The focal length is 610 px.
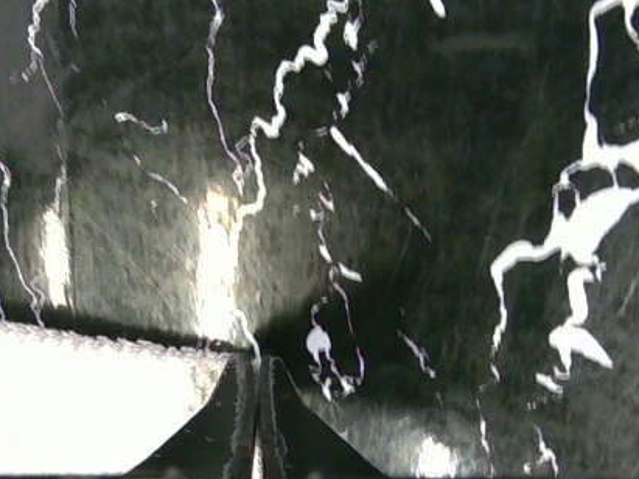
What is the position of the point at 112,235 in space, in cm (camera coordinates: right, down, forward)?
(-5.3, -0.1, 15.2)

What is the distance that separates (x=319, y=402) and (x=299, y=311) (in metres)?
0.02

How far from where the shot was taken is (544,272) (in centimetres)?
13.4

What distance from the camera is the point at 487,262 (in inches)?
5.33

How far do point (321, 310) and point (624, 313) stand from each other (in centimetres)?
6.5

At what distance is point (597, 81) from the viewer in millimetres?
124

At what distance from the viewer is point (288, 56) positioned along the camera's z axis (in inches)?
5.29

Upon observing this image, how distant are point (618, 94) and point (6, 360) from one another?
16.1cm

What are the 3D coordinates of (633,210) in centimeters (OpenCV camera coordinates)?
(6.2, -0.5, 12.8)

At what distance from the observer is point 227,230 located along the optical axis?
0.478ft

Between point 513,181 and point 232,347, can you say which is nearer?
point 513,181

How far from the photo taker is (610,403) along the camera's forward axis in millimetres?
137

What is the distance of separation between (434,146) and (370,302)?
37mm

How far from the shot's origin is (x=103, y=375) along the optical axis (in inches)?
6.16

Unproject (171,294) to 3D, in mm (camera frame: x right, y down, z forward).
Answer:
(-38, 14, 152)

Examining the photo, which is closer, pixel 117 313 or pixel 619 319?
pixel 619 319

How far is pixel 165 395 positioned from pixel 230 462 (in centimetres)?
8.0

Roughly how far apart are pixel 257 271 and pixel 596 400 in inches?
3.21

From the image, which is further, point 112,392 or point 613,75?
point 112,392

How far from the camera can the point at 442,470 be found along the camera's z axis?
0.484 ft

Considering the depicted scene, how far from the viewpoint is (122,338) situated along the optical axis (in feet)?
0.52
